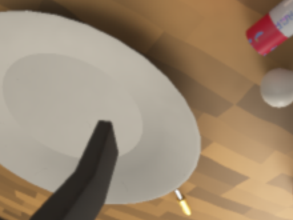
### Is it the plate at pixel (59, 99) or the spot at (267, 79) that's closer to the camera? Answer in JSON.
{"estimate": "spot at (267, 79)"}

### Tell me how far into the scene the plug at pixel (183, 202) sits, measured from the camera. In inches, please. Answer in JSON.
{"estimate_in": 13.2}

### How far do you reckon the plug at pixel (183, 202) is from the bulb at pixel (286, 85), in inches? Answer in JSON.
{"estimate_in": 7.3}

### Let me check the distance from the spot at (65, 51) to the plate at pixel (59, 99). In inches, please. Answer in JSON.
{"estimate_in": 2.0}

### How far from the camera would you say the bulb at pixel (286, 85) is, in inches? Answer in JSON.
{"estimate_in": 7.5}

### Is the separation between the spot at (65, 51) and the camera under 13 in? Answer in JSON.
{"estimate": true}

